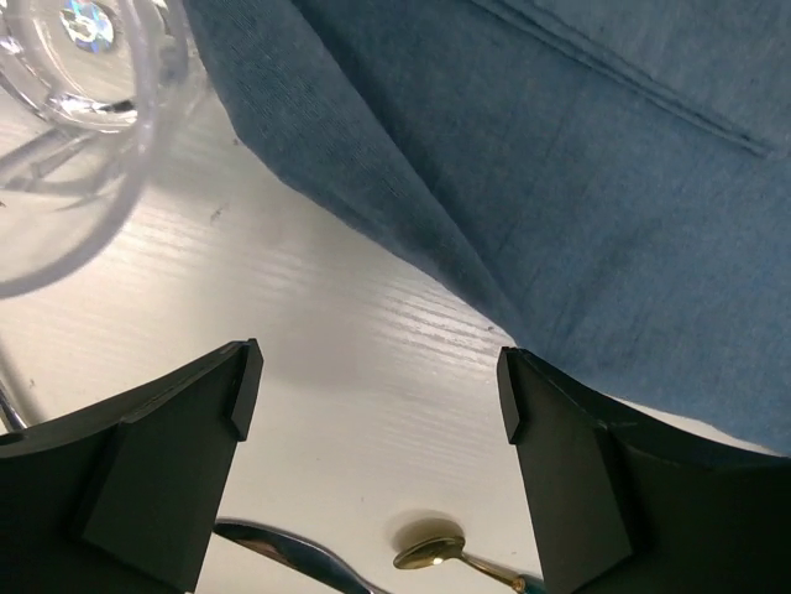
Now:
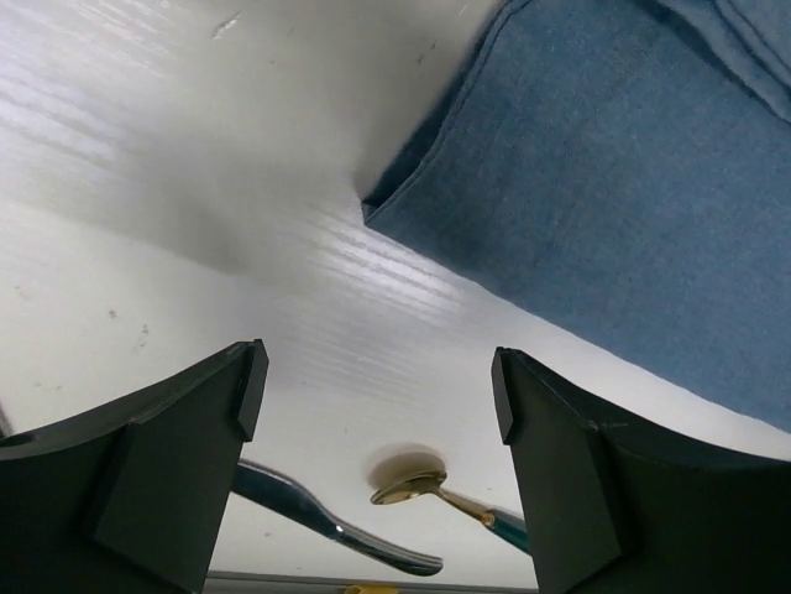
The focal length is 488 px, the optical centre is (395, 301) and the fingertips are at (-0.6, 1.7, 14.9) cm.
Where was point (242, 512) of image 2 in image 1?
[286, 581]
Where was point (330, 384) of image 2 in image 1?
[341, 459]
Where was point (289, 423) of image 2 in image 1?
[312, 495]
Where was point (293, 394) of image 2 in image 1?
[311, 470]
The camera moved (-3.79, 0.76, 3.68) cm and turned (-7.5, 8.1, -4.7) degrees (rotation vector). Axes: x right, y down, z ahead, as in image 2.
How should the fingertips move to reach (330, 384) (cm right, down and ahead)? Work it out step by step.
Same point in image 1: (341, 459)
Lens distortion: small
With the camera's turn undone = (341, 459) rotated by (7.5, -8.1, 4.7) degrees = (262, 387)
Disparity in x = 262 - 330 = -68 px
Pixels from centre = 262 - 395 = -133 px
Depth = (focal length × move right - pixels from centre × move ahead) / disparity = (488 × (-3.79) - (-133) × 3.68) / (-68) = (-1849.52 - (-489.44)) / (-68) = -1360.08 / (-68) = 20.0 cm
Right of the camera = (x - centre x) × depth / focal length = (330 - 395) × 20.0 / 488 = -2.7 cm
Down from the camera = (y - centre y) × depth / focal length = (384 - 301) × 20.0 / 488 = 3.4 cm
From the fingertips = (right, down, depth) - fingertips = (-2.7, 3.4, 20.0) - (-0.6, 1.7, 14.9) = (-2.1, 1.7, 5.1) cm
Would the fingertips close on that exact spot? no
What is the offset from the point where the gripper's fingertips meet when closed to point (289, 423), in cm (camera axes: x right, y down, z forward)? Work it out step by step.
Same point in image 1: (312, 495)
Lens distortion: small
With the camera's turn undone = (312, 495) rotated by (7.5, -8.1, 4.7) degrees = (231, 420)
Disparity in x = 231 - 289 = -58 px
Pixels from centre = 231 - 395 = -164 px
Depth = (focal length × move right - pixels from centre × move ahead) / disparity = (488 × (-3.79) - (-164) × 3.68) / (-58) = (-1849.52 - (-603.52)) / (-58) = -1246 / (-58) = 21.5 cm
Right of the camera = (x - centre x) × depth / focal length = (289 - 395) × 21.5 / 488 = -4.7 cm
Down from the camera = (y - centre y) × depth / focal length = (423 - 301) × 21.5 / 488 = 5.4 cm
From the fingertips = (right, down, depth) - fingertips = (-4.7, 5.4, 21.5) - (-0.6, 1.7, 14.9) = (-4.1, 3.7, 6.6) cm
Would the fingertips close on that exact spot? no
